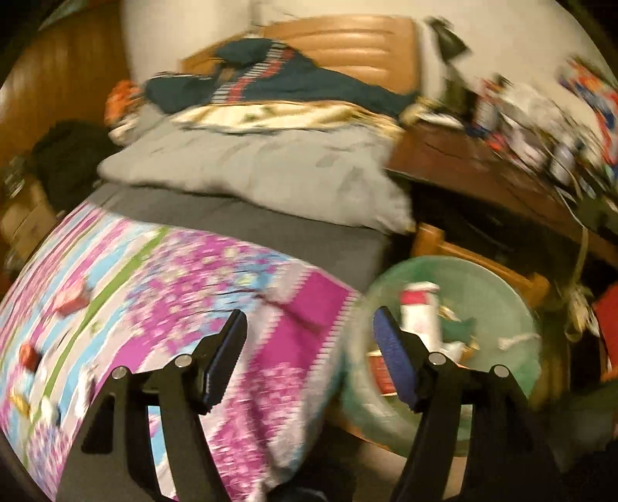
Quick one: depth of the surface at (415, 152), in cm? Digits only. 43.4
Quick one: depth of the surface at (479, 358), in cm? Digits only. 27.3
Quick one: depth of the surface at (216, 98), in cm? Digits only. 67.3
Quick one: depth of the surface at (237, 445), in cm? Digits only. 18.9
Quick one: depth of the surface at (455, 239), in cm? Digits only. 50.6
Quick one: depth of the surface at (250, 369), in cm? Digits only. 25.2
